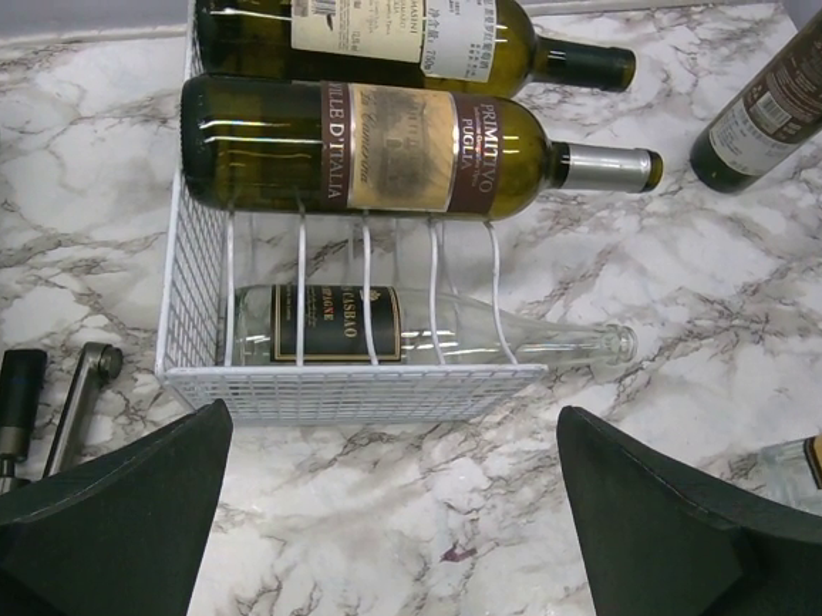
Of the two ends of the x-interval covering the wine bottle located at 269,145 and the dark bottle located at 465,46, which, left or right, is set by the wine bottle located at 269,145? Answer: left
In the camera image, is it false that the wine bottle located at 269,145 isn't on the dark bottle located at 465,46's right? Answer: no
